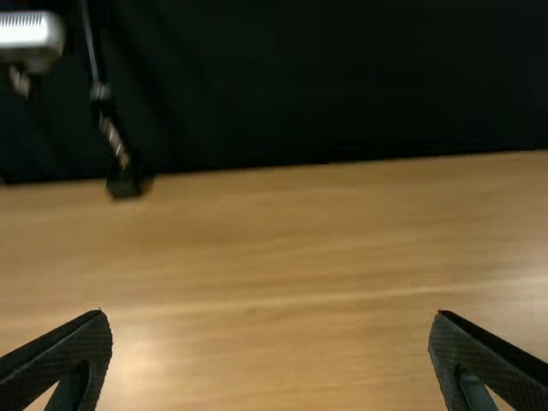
The point at (288, 74) has a depth from the camera of 53.4 cm.
The distance from the camera to the point at (73, 121) is 58.9 cm.
From the point at (304, 282) to the point at (288, 74) it is 32.9 cm.
Measured in 3D, the distance from the point at (94, 284) to the point at (413, 147) is 57.8 cm.
The point at (162, 180) appears at a camera distance of 55.4 cm.
In camera coordinates, the point at (94, 284) has a depth of 43.1 cm.
Between the point at (304, 282) and the point at (413, 147), the one more in the foreground is the point at (304, 282).
distance from the point at (73, 121) to the point at (162, 180) is roughly 20.7 cm
